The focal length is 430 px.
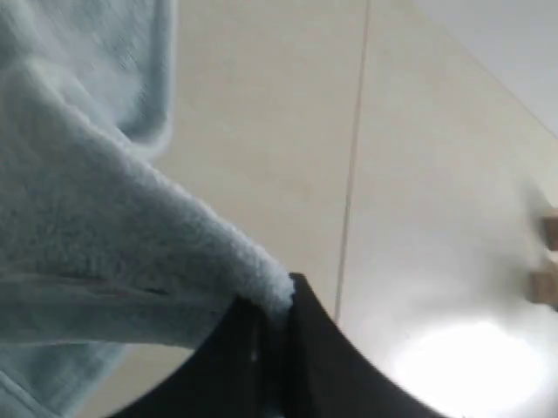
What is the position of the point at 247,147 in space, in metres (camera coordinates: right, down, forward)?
(-0.029, -0.042, 0.414)

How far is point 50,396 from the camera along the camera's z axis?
0.249m

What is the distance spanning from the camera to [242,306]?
96mm

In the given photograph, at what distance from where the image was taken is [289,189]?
0.441m

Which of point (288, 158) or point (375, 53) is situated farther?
point (375, 53)

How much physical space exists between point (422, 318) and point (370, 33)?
0.387 meters

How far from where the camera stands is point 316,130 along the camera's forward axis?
48.4 centimetres

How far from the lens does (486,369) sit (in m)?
0.639

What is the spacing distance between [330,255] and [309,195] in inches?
2.72

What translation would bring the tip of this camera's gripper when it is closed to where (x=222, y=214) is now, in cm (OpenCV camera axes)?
(-4.8, -1.0, 26.3)

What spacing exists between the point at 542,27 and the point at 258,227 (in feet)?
2.049

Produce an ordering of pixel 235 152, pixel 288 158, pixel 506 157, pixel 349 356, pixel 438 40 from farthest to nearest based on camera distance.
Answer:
pixel 506 157, pixel 438 40, pixel 288 158, pixel 235 152, pixel 349 356

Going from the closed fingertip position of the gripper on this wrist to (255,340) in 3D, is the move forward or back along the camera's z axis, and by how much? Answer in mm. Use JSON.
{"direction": "back", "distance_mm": 37}

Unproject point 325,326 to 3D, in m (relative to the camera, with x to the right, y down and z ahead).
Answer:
(0.010, 0.028, 0.090)

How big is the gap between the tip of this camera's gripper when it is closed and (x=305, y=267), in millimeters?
321

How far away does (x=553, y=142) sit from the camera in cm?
101.0

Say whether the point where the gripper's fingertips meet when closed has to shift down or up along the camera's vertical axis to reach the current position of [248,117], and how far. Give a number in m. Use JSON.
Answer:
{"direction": "up", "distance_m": 0.104}

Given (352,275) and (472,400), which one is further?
(472,400)

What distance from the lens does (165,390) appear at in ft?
0.213

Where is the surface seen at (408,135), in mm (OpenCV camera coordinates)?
(185, -78, 608)

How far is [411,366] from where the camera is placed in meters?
0.526

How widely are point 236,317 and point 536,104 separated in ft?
3.324

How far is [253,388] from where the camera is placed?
0.068 m

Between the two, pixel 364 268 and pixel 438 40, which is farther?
pixel 438 40

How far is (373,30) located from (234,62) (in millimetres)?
267

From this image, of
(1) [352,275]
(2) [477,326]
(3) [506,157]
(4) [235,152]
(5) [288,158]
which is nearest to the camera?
(4) [235,152]

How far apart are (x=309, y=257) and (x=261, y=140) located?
129 mm
